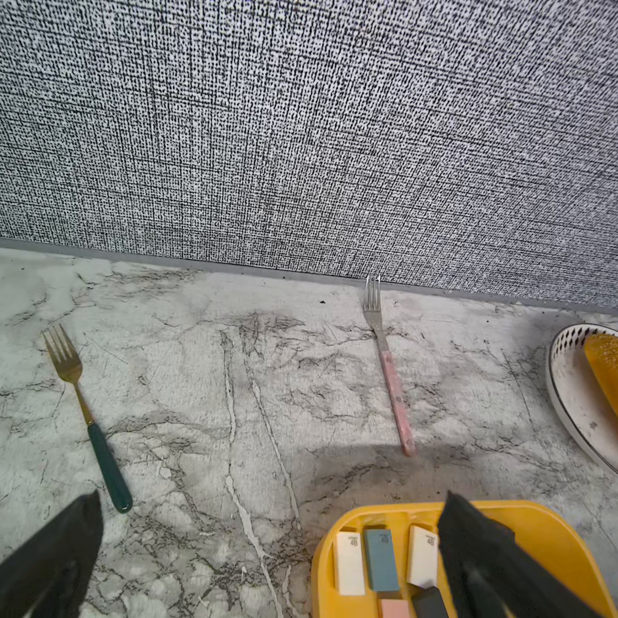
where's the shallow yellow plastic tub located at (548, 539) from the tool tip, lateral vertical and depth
It needs 10.1 inches right, 8.7 inches down and 5.1 inches forward.
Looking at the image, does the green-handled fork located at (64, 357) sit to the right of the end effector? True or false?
false
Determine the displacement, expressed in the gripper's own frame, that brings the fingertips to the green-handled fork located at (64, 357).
The fingertips will meet the green-handled fork located at (64, 357) after a gripper-frame move of 8.1 inches left, 4.4 inches down and 9.4 inches forward.
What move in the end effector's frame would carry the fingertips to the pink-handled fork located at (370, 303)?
In the gripper frame, the offset from the fingertips to the pink-handled fork located at (370, 303) is 5.6 inches right, 4.2 inches down and 13.9 inches forward.
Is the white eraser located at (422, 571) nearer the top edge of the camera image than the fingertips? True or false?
False.
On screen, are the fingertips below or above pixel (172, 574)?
The fingertips appear above pixel (172, 574) in the picture.
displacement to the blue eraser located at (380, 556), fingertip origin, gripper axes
Approximately 4.1 inches right, 8.9 inches down and 4.6 inches forward.
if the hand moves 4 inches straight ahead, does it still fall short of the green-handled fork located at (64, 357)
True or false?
true
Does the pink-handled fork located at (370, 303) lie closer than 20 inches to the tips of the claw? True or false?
true
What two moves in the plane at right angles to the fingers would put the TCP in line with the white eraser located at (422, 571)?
1.5 inches right and 0.1 inches down to line up with the white eraser located at (422, 571).
